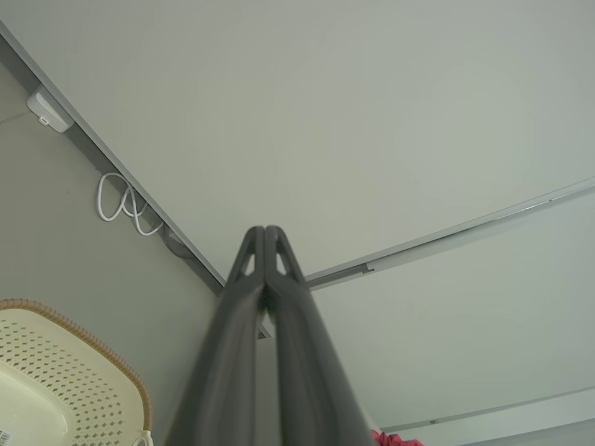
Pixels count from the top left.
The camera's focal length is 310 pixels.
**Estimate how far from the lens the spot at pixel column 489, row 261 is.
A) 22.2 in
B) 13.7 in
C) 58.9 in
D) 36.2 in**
D

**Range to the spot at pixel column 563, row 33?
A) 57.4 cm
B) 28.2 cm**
A

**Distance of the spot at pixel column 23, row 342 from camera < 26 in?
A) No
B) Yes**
B

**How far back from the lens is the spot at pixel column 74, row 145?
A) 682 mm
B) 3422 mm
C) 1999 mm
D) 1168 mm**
A

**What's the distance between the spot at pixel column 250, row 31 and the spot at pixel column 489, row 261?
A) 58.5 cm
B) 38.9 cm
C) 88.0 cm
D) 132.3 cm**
C

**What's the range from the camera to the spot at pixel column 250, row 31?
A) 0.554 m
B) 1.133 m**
A

